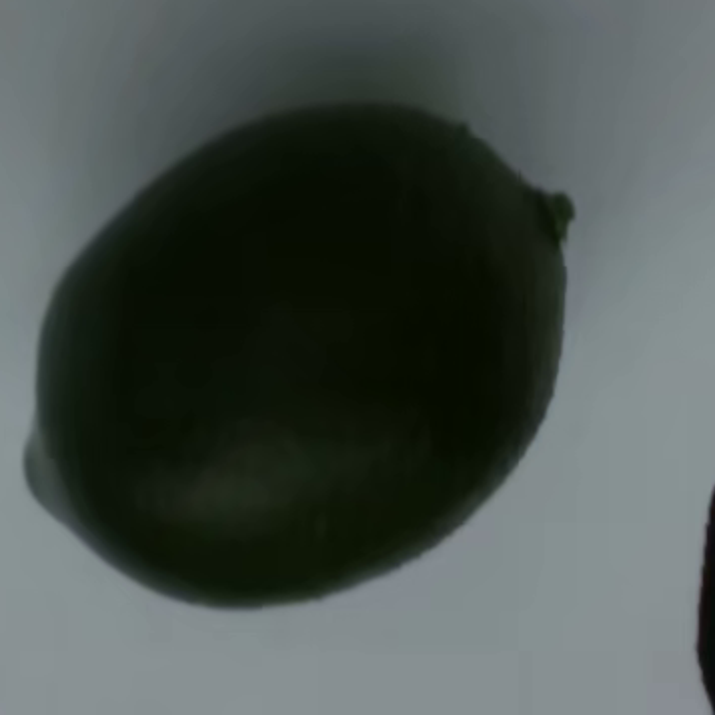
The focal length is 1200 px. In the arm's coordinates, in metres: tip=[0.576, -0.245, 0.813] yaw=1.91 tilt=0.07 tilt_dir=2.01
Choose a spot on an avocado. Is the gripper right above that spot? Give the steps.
Avocado: pixel (301, 349)
Spot straight below the gripper: (284, 436)
Offset right in the image ≈ 0.002 m
Offset up in the image ≈ 0.009 m
Image right, in the arm's axes = (cos(yaw), sin(yaw)) = (cos(1.91), sin(1.91)) = (-0.333, 0.943)
Image up, in the arm's axes = (-sin(yaw), cos(yaw)) = (-0.943, -0.333)
Move = offset right × image right + offset up × image up = 0.002 × (-0.333, 0.943) + 0.009 × (-0.943, -0.333) = (-0.009, -0.001) m
Target = tip + move = (0.576, -0.245) + (-0.009, -0.001) = (0.567, -0.246) m
Distance to move = √((-0.009)² + (-0.001)²) = 0.009 m
Lined up (within 0.02 m)? 0.009 < 0.02, so yes
